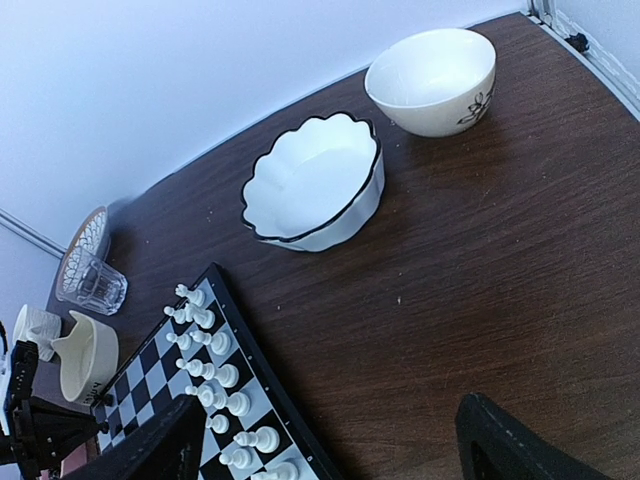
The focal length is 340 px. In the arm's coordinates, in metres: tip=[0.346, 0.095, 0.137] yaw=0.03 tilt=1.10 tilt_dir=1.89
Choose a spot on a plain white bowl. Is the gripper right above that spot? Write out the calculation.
Plain white bowl: at (435, 80)
Spot straight below the gripper: (430, 425)
Offset right in the picture ≈ 0.071 m
Offset up in the picture ≈ 0.284 m
Picture right, in the arm's axes = (cos(yaw), sin(yaw)) = (cos(0.03), sin(0.03)) = (1.000, 0.030)
Picture up, in the arm's axes = (-sin(yaw), cos(yaw)) = (-0.030, 1.000)
Move = offset right × picture right + offset up × picture up = 0.071 × (1.000, 0.030) + 0.284 × (-0.030, 1.000) = (0.062, 0.286) m
Target = tip + move = (0.346, 0.095) + (0.062, 0.286) = (0.408, 0.381) m
Length of the move = √(0.062² + 0.286²) = 0.293 m
Lined up (within 0.02 m)? 0.293 ≥ 0.02, so no
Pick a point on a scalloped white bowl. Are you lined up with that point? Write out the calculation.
Scalloped white bowl: at (315, 186)
Spot straight below the gripper: (430, 425)
Offset right in the picture ≈ -0.073 m
Offset up in the picture ≈ 0.219 m
Picture right, in the arm's axes = (cos(yaw), sin(yaw)) = (cos(0.03), sin(0.03)) = (1.000, 0.030)
Picture up, in the arm's axes = (-sin(yaw), cos(yaw)) = (-0.030, 1.000)
Move = offset right × picture right + offset up × picture up = -0.073 × (1.000, 0.030) + 0.219 × (-0.030, 1.000) = (-0.080, 0.217) m
Target = tip + move = (0.346, 0.095) + (-0.080, 0.217) = (0.266, 0.312) m
Length of the move = √((-0.080)² + 0.217²) = 0.231 m
Lined up (within 0.02 m)? 0.231 ≥ 0.02, so no
